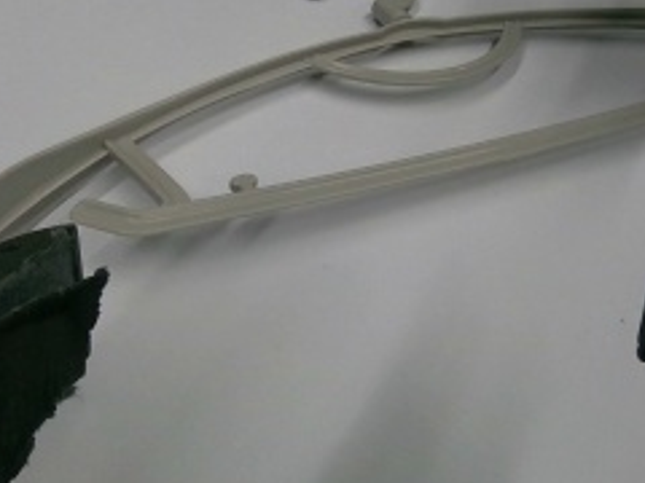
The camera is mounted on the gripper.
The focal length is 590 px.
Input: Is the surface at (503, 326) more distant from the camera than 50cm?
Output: No
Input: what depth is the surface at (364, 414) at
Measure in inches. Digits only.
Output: 7.3
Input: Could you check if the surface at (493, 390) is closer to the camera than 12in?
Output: Yes
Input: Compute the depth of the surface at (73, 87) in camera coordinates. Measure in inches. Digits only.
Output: 11.0
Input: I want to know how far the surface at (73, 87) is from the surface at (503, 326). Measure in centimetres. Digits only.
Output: 22.5
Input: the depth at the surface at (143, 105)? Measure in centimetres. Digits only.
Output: 27.3
